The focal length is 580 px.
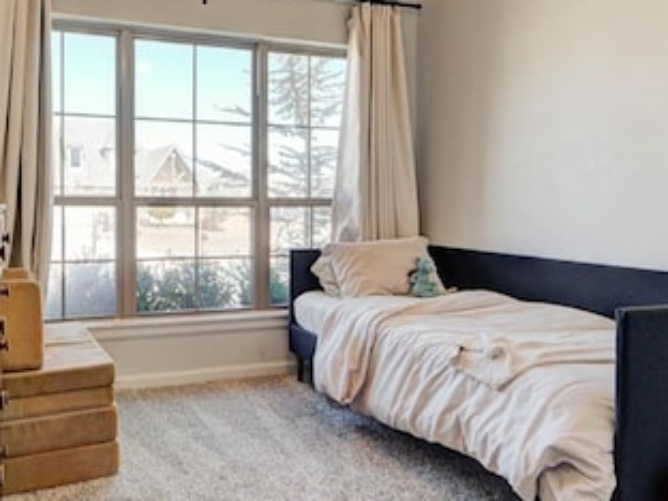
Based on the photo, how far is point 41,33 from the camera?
108 inches

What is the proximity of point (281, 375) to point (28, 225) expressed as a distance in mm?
1803

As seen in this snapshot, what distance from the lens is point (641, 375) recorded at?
1833mm

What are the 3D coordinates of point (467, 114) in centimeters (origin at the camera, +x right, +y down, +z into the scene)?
(78, -86, 385)

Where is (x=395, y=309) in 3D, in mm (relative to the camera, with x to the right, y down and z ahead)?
(257, 281, 2979)

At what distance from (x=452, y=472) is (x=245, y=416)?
99 cm

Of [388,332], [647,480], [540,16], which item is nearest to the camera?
[647,480]

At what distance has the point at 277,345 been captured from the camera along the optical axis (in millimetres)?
3744

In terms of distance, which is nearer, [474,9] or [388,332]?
[388,332]

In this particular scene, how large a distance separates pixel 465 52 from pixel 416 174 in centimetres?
84

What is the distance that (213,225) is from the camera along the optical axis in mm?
3574

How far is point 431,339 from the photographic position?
8.44 feet

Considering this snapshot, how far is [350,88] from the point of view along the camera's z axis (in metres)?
3.80

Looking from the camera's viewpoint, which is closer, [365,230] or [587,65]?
[587,65]

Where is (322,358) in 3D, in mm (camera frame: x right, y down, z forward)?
(-95, 550, 3056)

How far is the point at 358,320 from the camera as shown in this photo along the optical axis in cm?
295

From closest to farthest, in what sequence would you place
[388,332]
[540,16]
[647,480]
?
[647,480] < [388,332] < [540,16]

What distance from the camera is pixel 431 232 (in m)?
4.18

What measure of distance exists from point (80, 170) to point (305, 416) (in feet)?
6.05

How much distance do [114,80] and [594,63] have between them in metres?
2.51

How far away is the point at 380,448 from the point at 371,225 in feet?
4.97

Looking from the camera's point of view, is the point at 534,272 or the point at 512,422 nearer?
the point at 512,422

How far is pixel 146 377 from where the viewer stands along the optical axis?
3.26m
